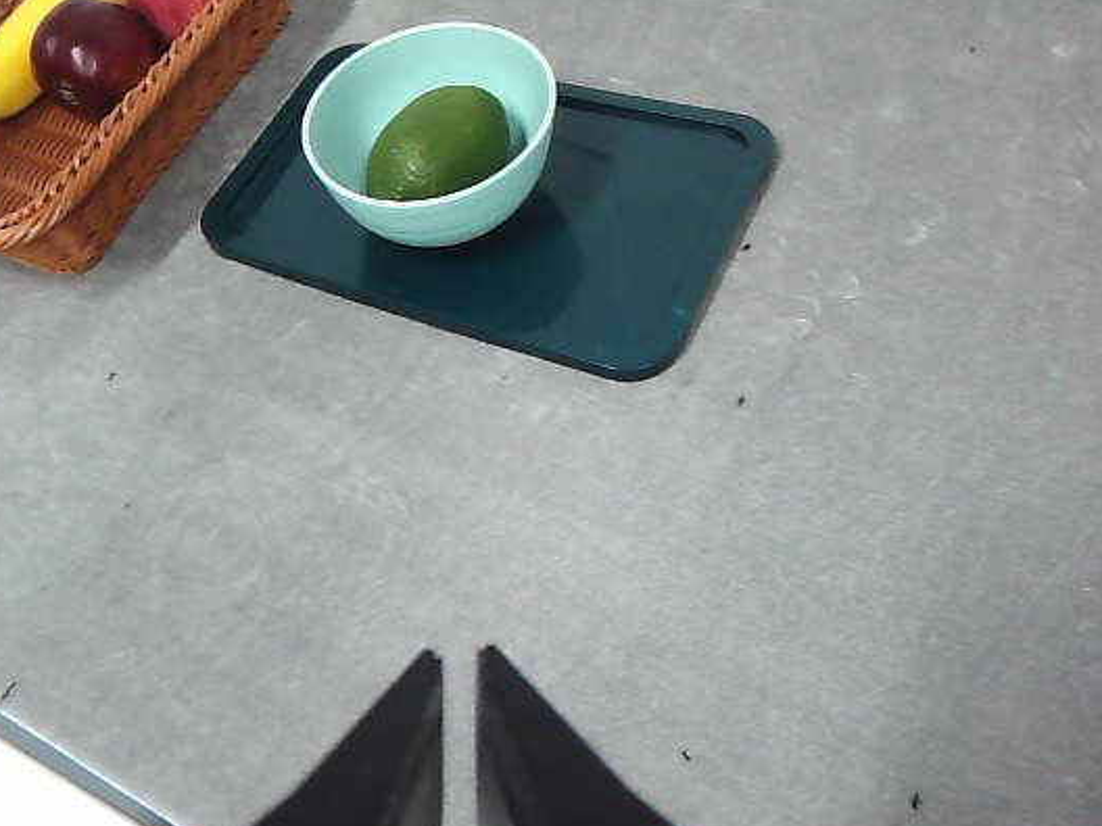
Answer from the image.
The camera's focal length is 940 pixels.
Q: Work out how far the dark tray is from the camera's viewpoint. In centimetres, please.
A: 45.3 cm
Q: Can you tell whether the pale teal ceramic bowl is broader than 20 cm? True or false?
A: false
